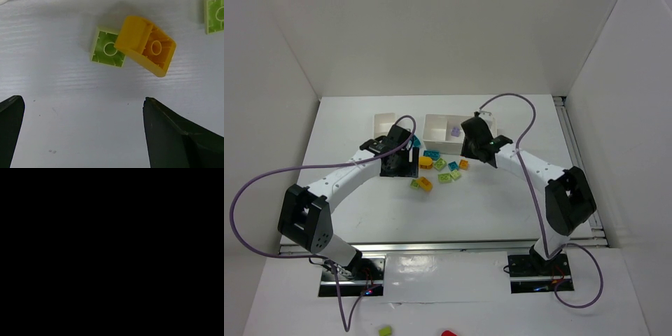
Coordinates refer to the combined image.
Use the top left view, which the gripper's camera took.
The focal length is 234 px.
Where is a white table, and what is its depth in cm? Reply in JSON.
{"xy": [48, 110], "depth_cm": 25.9}
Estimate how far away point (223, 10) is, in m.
0.205
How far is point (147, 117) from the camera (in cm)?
13.1
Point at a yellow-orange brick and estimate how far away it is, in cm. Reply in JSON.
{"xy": [146, 45], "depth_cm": 20.4}
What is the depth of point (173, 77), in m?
0.251
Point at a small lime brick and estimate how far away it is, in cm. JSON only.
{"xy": [108, 47], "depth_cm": 21.3}
